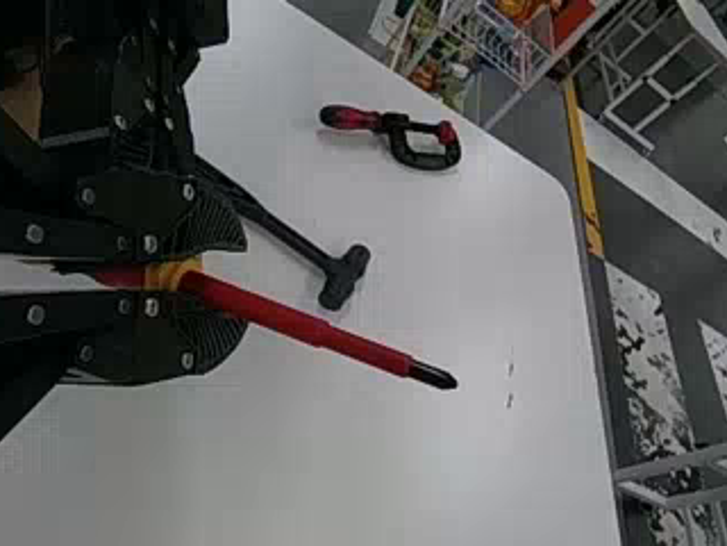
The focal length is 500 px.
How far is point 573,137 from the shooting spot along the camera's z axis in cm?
285.6

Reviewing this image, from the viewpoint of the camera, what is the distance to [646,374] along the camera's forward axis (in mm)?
1973

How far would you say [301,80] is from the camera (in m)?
0.582

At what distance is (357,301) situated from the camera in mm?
458

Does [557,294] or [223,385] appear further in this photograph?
[557,294]

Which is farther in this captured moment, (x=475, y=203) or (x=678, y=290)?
(x=678, y=290)

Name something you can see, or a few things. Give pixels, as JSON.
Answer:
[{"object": "screwdriver", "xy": [307, 326]}]

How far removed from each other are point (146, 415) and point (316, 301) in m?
0.161

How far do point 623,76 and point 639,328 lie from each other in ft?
7.013

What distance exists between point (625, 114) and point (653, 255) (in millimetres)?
1369

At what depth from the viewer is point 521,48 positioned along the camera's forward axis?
4.245 ft

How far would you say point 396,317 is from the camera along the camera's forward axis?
18.54 inches

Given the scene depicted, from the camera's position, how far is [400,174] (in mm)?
587

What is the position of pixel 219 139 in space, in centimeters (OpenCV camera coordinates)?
(-13.4, -12.5, 47.3)

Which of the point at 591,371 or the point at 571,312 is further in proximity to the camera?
the point at 571,312

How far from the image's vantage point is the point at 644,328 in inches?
84.31

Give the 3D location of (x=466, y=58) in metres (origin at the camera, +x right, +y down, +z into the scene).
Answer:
(0.294, -0.608, 1.370)

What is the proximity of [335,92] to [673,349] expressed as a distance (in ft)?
7.402
